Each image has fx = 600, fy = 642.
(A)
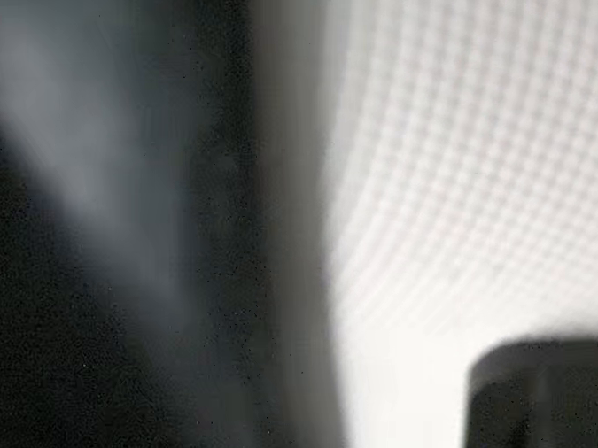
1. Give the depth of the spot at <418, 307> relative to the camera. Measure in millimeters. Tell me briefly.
Its depth is about 58 mm.
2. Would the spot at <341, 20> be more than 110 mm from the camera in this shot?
no
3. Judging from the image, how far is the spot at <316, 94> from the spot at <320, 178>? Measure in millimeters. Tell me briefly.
The distance is about 7 mm.
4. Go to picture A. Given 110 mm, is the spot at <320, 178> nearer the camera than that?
yes
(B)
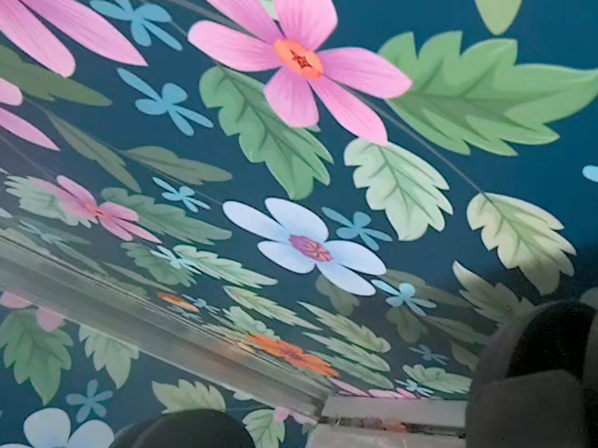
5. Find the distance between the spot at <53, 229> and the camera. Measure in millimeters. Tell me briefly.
Maybe 526 mm.
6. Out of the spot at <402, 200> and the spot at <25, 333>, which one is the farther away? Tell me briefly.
My answer is the spot at <25, 333>.
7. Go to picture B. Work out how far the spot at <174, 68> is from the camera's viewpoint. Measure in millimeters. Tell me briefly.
253 mm.
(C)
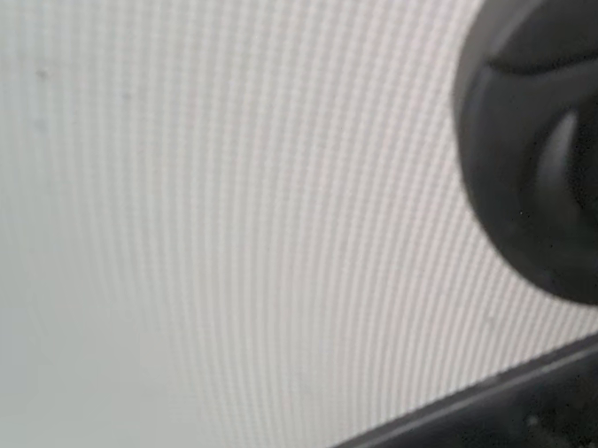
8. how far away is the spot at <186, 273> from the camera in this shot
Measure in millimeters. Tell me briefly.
Estimated at 83 mm.
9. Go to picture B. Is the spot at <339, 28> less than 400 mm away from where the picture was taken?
yes
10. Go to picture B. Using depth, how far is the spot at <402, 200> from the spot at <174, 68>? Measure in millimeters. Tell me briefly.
approx 91 mm
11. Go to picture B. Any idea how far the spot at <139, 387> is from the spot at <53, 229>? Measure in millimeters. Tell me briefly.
I get 208 mm.
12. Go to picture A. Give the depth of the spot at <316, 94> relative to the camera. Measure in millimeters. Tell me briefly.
I'd estimate 54 mm.
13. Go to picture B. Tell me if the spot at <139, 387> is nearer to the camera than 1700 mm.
yes
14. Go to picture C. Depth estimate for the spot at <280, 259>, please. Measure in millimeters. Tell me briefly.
It's roughly 79 mm from the lens.
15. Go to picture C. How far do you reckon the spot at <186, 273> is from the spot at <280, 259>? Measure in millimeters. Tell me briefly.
Somewhere around 12 mm.
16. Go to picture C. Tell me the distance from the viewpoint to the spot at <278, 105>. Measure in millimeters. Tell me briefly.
Estimated at 70 mm.
